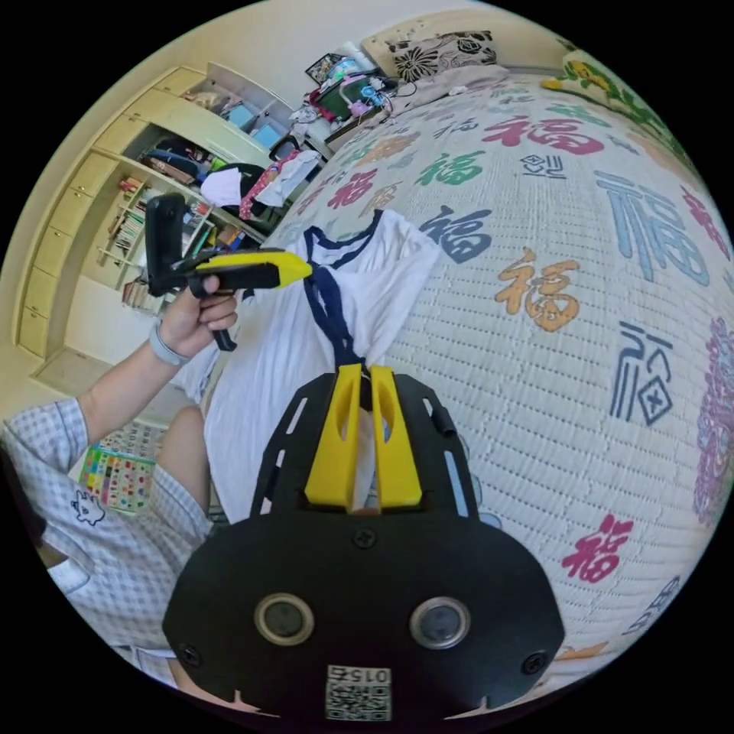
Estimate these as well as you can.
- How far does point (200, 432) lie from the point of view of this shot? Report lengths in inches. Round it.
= 18
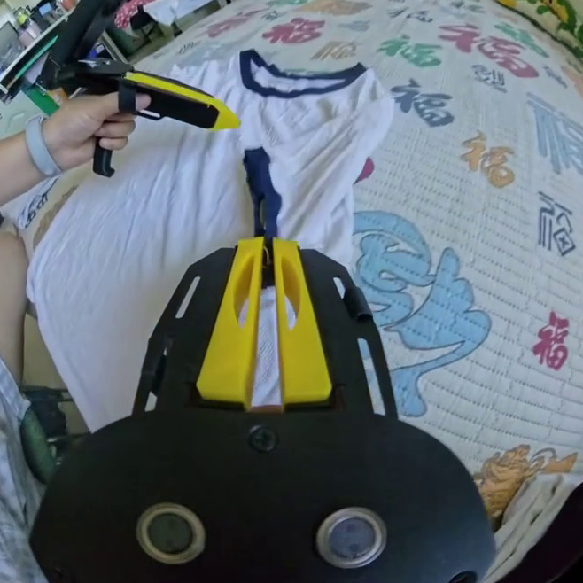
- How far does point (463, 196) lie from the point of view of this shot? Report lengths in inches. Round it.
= 7
